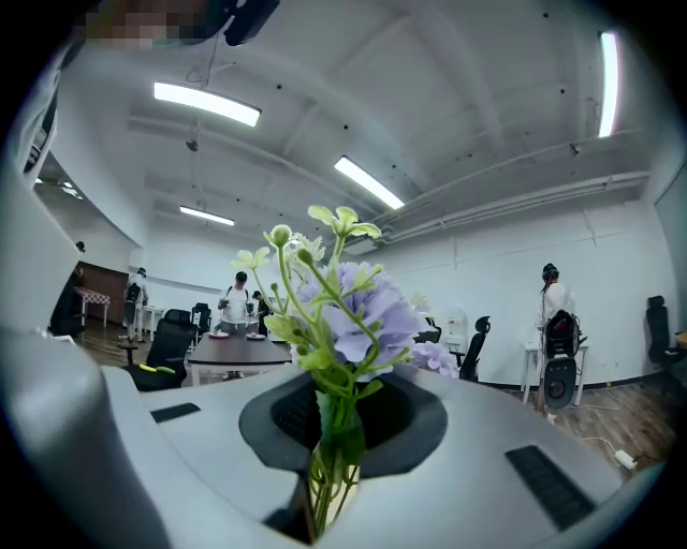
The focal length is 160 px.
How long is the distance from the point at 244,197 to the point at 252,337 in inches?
131.38

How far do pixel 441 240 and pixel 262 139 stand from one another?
3991 mm

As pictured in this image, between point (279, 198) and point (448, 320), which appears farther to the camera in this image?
point (279, 198)

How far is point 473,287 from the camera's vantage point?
2.538m

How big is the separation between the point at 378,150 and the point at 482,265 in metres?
2.780

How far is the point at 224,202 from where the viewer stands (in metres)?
3.386

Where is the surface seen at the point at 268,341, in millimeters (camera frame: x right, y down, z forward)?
(-974, 823, 1882)

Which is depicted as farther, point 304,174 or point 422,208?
point 422,208

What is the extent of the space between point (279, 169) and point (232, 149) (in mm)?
950

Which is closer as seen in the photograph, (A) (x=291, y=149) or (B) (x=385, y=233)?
(A) (x=291, y=149)

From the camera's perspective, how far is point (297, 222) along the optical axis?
4.435m

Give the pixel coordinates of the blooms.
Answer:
[357, 309]

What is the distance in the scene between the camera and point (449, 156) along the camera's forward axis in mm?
2253

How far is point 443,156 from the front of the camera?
2.283 meters

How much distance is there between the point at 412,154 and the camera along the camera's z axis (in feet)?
7.818

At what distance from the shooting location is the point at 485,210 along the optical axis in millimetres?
2139

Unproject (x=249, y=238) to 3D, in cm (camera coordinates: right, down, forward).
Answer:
(-317.4, -126.6, 487.0)

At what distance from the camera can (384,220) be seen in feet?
12.388
